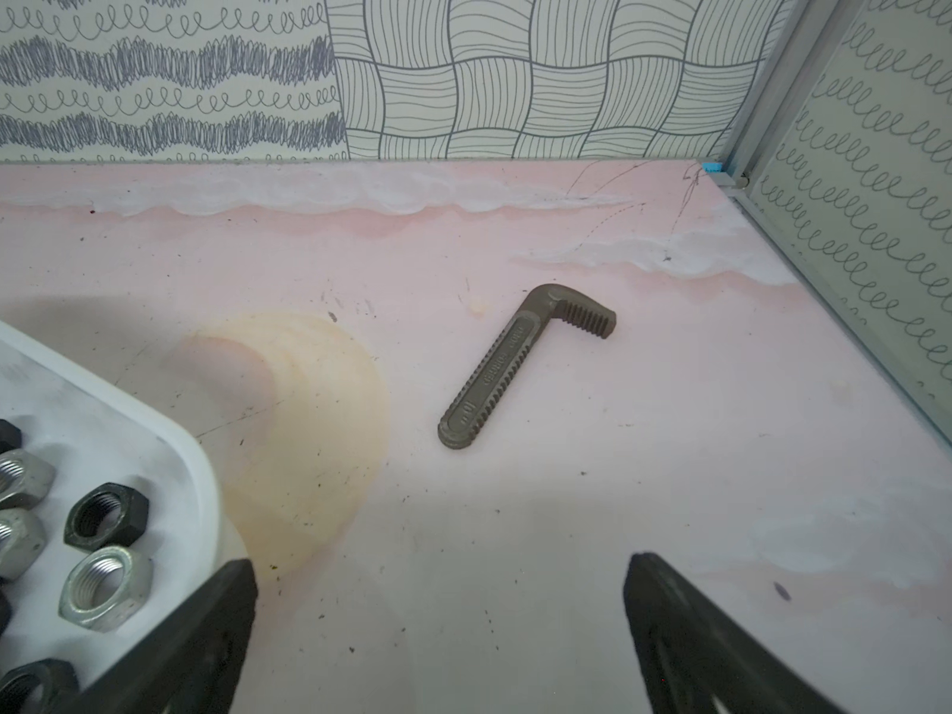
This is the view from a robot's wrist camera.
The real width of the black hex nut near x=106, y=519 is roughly 1.1 inches.
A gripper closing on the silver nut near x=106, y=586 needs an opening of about 1.1 inches.
